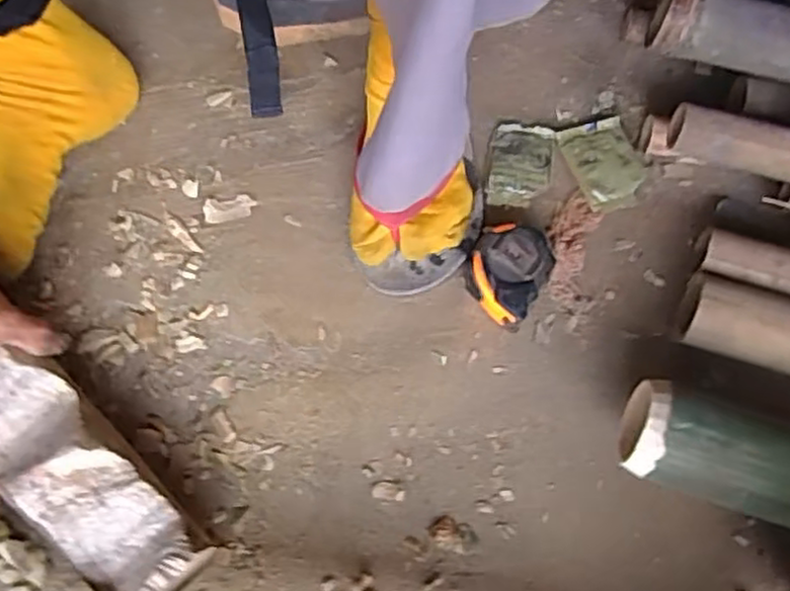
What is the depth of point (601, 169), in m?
0.587
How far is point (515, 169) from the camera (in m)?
0.591
